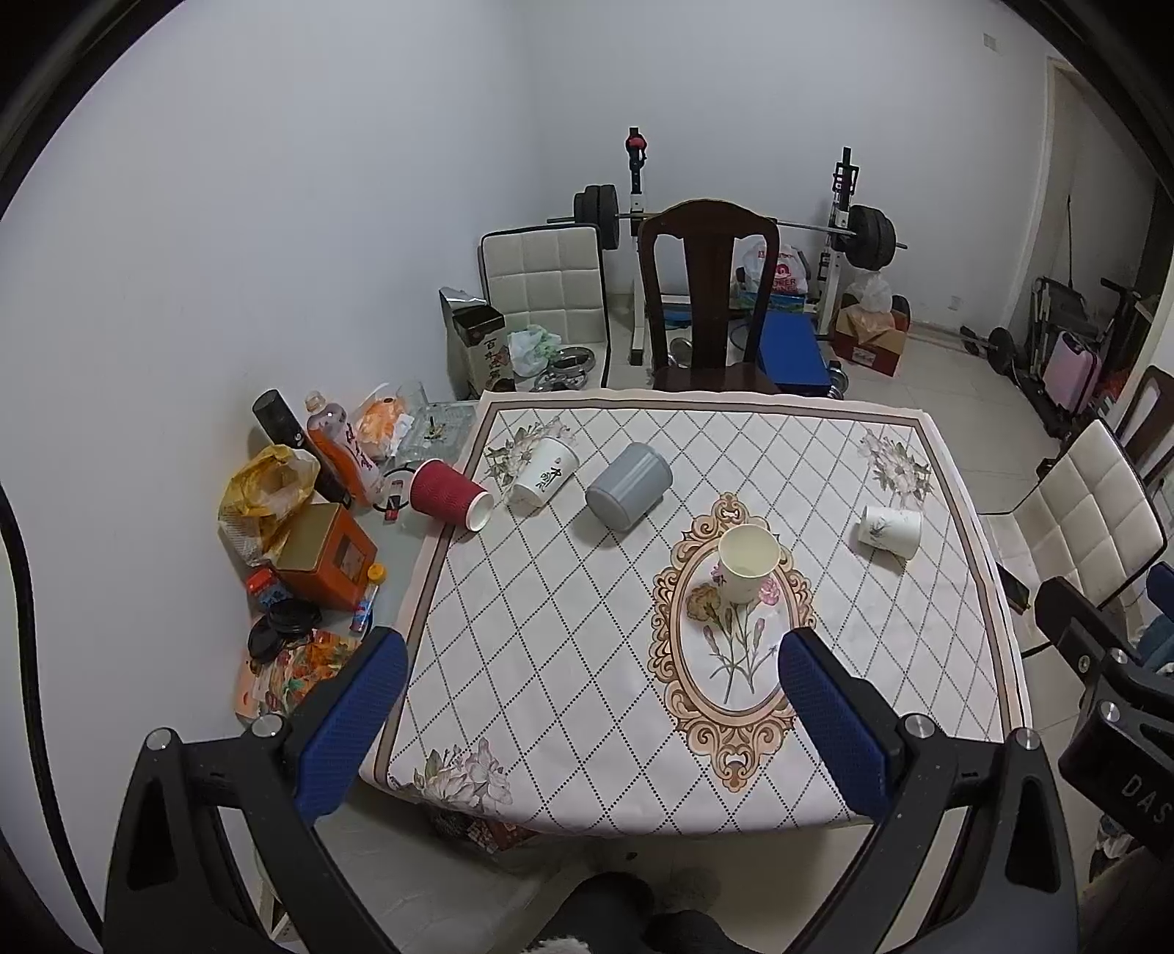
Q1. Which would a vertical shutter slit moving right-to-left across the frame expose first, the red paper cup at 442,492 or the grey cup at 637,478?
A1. the grey cup

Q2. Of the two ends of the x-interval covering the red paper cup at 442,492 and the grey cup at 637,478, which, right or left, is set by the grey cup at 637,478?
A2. right

